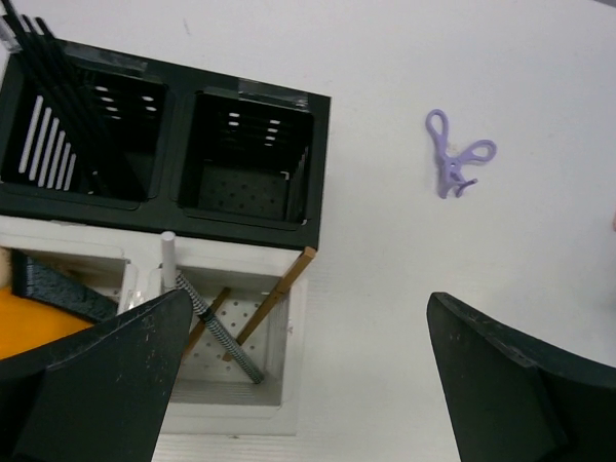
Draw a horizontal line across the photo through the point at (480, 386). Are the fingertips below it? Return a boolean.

False.

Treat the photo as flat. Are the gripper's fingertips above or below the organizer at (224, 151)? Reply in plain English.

In the photo, the gripper's fingertips are below the organizer at (224, 151).

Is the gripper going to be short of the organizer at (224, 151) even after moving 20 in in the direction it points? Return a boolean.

false

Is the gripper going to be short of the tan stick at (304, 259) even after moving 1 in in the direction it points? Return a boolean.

true

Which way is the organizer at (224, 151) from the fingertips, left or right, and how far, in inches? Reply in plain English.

Lining my fingers up with the organizer at (224, 151) takes a sideways move of 3.0 in left.

